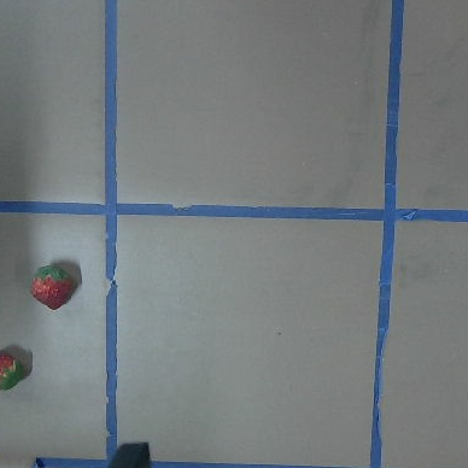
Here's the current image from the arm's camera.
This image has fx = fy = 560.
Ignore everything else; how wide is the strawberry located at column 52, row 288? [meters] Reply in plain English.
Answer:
To grasp the strawberry located at column 52, row 288, the gripper must open about 0.034 m.
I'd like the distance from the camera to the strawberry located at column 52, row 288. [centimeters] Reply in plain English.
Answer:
Along the camera's viewing axis, the strawberry located at column 52, row 288 is 47.0 cm out.
